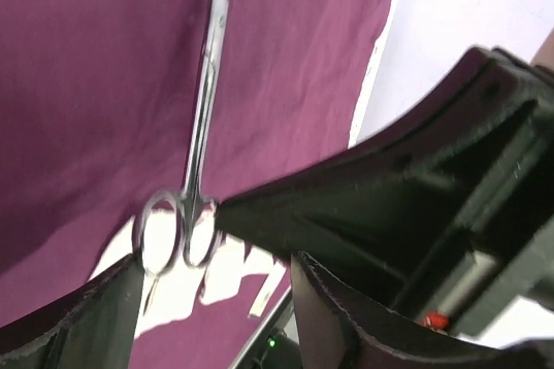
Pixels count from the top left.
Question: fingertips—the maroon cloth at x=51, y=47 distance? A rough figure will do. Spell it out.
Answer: nine centimetres

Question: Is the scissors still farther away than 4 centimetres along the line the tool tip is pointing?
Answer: no

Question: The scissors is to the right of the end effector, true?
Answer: no

